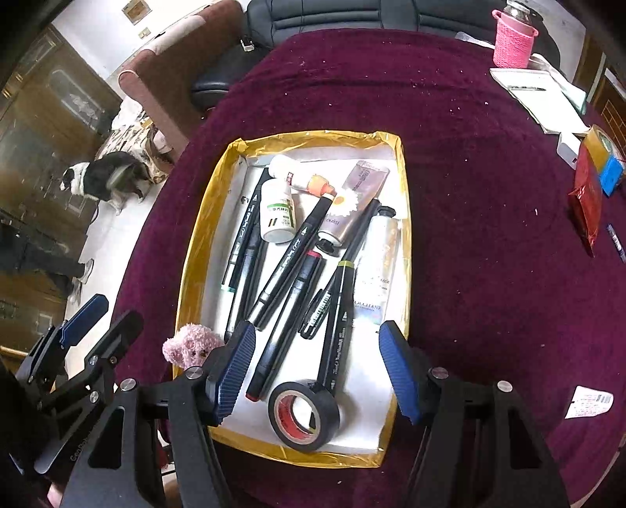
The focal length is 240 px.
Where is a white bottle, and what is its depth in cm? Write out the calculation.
Location: (277, 212)
Edges: (259, 211), (294, 211)
Apparent span = 294 - 259 = 35 px
True span ~ 3.0 cm
Distance = focal length * true span / apparent span = 240 * 3.0 / 35 = 20.6 cm
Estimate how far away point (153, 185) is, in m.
1.420
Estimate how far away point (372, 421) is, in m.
0.158
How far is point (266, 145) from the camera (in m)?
0.215
